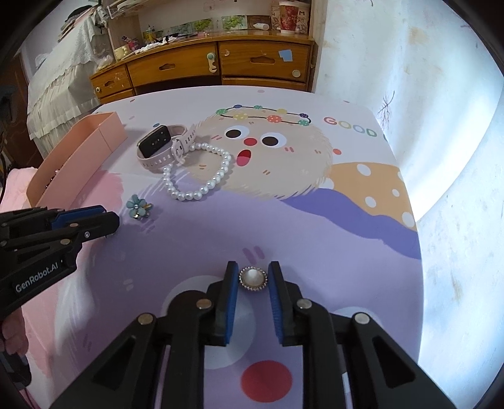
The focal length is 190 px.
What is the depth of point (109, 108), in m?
0.315
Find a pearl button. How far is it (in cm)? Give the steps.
Position in the image: (253, 279)
Endpoints: (253, 266), (253, 291)
Apparent size = 291 - 266 = 25 px
True size ~ 1.7 cm
Distance from the camera = focal length * true size / apparent size = 190 * 1.7 / 25 = 12.9 cm
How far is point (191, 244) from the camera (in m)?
0.140
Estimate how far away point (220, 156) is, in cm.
18.9
